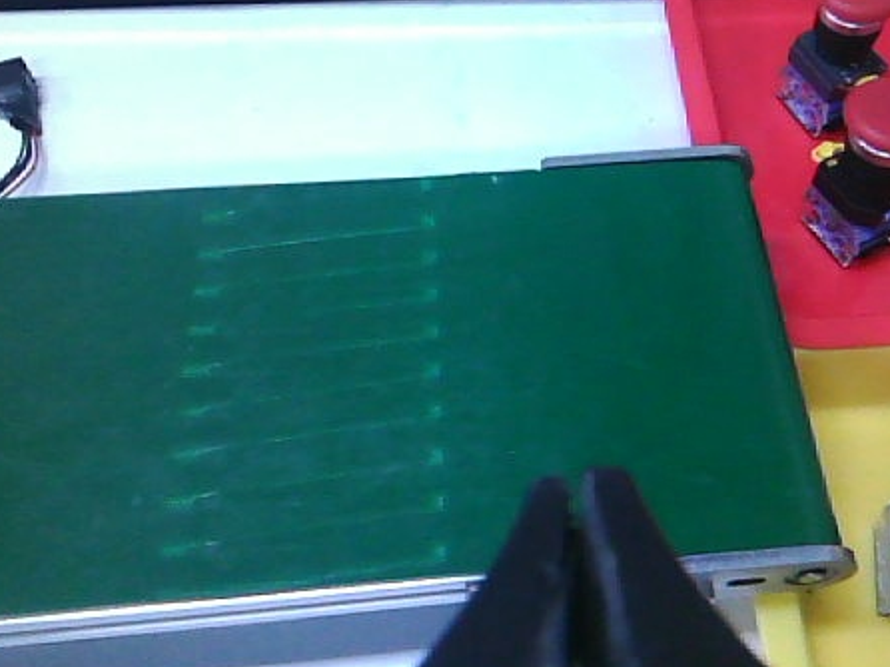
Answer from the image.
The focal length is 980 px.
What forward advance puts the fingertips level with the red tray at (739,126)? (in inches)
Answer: 14.5
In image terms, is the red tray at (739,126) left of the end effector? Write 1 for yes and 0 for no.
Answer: 0
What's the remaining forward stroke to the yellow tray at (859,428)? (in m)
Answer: 0.240
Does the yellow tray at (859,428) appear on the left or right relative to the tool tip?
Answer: right
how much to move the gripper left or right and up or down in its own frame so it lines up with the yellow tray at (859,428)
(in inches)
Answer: 4.2 to the right, 4.5 down
